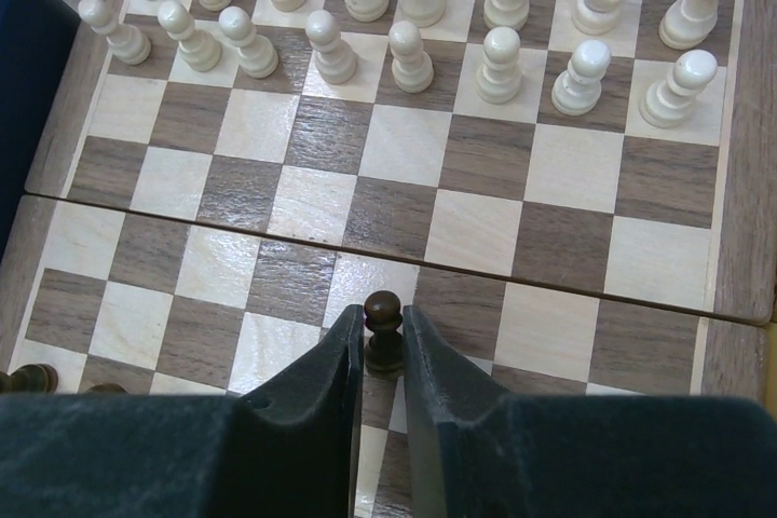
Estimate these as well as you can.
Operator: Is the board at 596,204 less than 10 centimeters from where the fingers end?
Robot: yes
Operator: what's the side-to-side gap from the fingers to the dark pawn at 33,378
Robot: Something like 13.3 centimeters left.
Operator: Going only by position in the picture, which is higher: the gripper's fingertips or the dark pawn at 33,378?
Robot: In the picture, the gripper's fingertips appear higher than the dark pawn at 33,378.
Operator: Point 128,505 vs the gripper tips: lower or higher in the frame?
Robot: In the frame, point 128,505 appears lower than the gripper tips.
